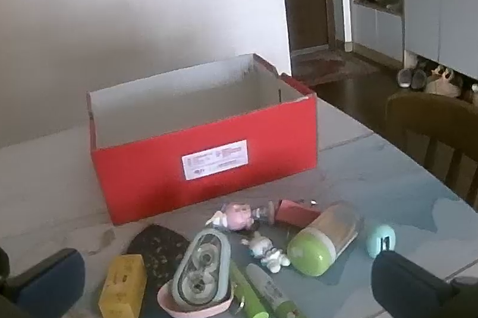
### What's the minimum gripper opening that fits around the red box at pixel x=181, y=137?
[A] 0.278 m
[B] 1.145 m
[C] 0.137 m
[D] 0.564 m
[A] 0.278 m

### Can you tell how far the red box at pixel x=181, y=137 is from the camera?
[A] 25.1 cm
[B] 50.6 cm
[B] 50.6 cm

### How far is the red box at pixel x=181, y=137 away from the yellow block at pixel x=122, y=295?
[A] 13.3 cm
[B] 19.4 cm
[B] 19.4 cm

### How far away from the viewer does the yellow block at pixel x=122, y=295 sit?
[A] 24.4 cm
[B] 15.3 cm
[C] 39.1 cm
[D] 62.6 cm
[C] 39.1 cm

